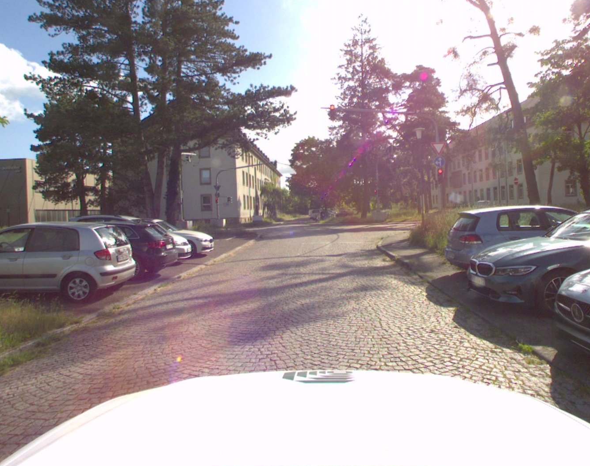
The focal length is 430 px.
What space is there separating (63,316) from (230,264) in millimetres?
7217

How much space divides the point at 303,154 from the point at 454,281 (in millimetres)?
59400

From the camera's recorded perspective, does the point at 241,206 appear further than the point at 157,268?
Yes

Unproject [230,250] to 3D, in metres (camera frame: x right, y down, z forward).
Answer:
(-2.88, 0.73, 19.47)

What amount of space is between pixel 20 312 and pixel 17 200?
6231 centimetres

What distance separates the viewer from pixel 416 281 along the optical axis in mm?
9227

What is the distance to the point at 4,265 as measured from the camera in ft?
26.7

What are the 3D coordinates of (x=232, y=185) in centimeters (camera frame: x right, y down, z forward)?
(-821, -639, 5717)

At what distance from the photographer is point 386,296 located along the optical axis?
7.44m

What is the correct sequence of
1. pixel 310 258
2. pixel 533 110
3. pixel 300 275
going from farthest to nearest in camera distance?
1. pixel 533 110
2. pixel 310 258
3. pixel 300 275

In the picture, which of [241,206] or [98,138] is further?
[241,206]

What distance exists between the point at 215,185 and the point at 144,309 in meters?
51.1

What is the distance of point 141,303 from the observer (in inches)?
323

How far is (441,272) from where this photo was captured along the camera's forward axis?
32.9 feet

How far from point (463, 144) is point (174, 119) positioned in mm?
17493

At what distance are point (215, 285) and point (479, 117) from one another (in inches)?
973

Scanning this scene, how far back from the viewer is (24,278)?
8.19 m

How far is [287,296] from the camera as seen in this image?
781 centimetres

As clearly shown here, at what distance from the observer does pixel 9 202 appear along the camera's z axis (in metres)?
59.2

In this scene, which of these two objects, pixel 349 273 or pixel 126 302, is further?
pixel 349 273

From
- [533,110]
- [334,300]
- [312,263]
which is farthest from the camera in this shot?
[533,110]

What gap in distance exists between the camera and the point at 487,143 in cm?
2779

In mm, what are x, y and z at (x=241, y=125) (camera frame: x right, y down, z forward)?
(-3187, -6413, 25583)
